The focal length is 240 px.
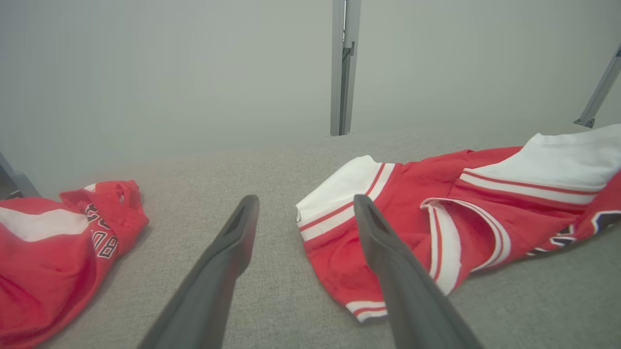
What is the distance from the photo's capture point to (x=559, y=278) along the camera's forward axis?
0.593ft

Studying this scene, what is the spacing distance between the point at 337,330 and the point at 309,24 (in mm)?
661

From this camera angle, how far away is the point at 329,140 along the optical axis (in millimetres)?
427

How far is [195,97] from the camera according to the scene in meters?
0.631

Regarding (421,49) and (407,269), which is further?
(421,49)

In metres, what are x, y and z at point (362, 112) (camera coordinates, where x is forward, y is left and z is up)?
(0.745, -0.161, 0.231)

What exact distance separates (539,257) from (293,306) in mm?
211

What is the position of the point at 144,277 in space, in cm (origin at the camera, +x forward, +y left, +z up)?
(19.3, 13.8, -7.6)

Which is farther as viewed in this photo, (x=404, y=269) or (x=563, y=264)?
(x=563, y=264)

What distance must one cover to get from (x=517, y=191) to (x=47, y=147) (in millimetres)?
1020

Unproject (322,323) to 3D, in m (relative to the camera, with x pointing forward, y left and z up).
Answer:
(0.162, -0.008, -0.094)

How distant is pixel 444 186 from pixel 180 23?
2.138 feet

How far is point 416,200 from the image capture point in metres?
0.242

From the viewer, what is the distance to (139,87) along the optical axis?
1.946 feet

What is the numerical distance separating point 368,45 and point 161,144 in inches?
25.51

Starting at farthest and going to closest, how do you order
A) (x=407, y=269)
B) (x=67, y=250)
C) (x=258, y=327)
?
(x=67, y=250) > (x=258, y=327) > (x=407, y=269)

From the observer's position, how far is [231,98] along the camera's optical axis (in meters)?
0.648

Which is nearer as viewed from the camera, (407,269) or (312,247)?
(407,269)

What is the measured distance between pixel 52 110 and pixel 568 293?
100.0 cm

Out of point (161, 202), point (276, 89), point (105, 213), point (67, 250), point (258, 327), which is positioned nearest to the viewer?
point (258, 327)

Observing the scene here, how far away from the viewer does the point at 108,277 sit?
7.64 inches

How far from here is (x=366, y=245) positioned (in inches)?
3.49

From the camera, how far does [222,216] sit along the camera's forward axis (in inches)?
9.79
